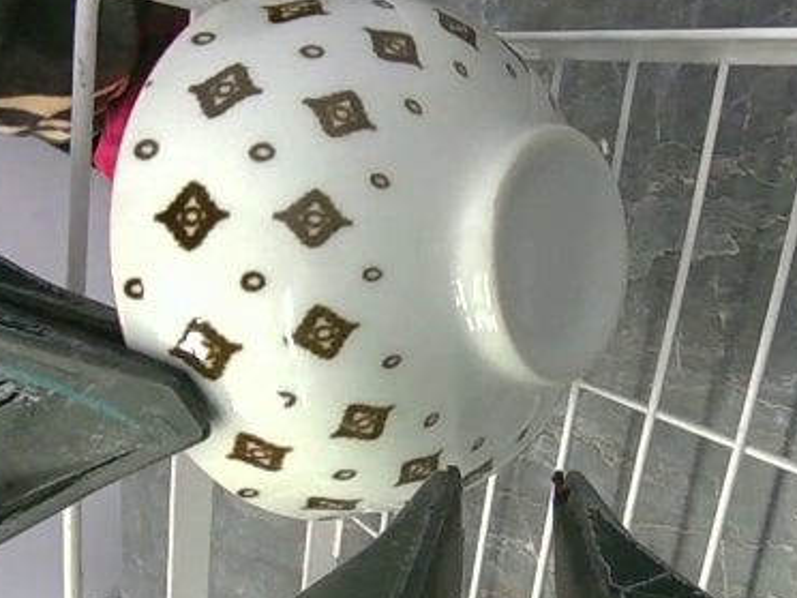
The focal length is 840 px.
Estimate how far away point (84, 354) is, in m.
0.141
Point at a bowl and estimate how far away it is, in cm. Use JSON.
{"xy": [371, 234], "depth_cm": 13.3}
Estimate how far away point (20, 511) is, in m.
0.158
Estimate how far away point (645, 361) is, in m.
0.262
